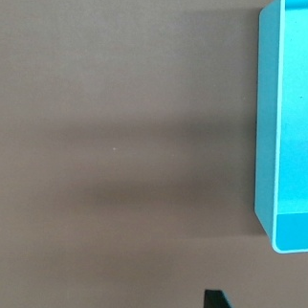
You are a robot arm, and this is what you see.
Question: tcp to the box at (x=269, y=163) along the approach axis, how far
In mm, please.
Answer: 315 millimetres

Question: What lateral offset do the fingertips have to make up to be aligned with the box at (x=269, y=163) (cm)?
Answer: right 20.2 centimetres

